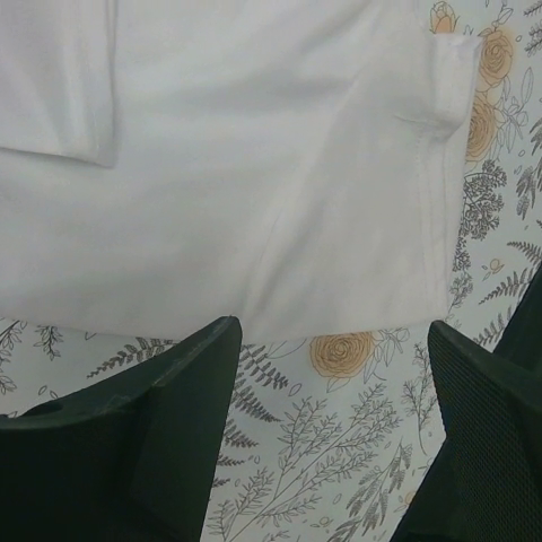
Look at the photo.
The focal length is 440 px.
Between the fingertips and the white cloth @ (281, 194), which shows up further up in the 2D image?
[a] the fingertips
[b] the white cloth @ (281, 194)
b
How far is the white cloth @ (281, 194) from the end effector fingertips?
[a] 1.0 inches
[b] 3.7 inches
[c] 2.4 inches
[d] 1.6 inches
b
